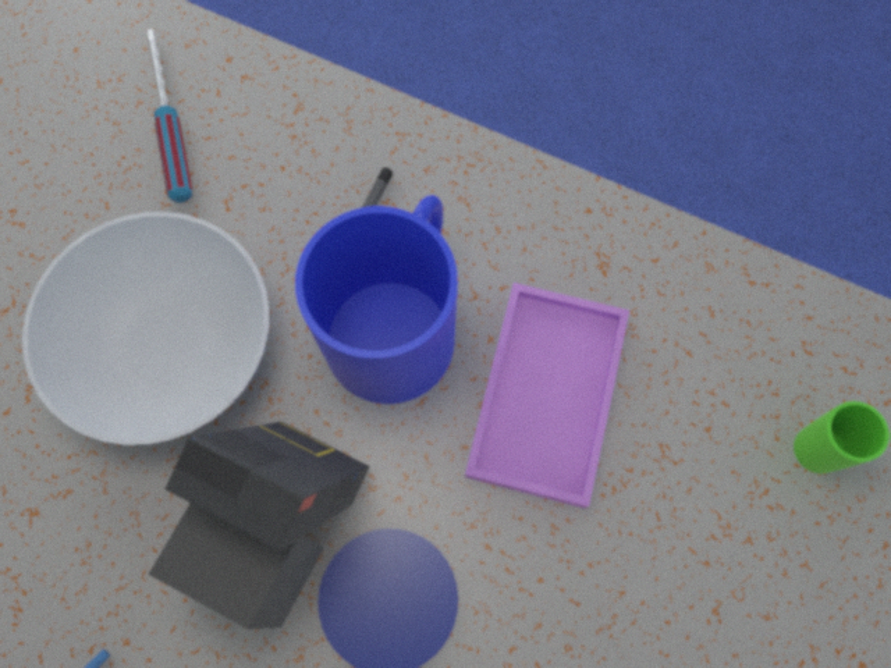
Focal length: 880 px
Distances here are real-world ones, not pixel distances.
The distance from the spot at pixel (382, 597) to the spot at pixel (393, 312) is 7.3 inches.
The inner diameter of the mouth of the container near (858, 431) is 1.2 inches.
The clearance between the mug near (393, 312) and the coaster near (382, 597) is 3.2 inches.
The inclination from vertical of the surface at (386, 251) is 1°.
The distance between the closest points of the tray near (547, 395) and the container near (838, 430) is 4.8 inches.
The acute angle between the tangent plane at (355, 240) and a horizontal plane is 89°.
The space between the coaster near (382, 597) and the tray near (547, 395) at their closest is 1.8 inches.
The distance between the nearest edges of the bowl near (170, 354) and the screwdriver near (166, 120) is 1.6 inches.
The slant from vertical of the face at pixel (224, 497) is 73°.
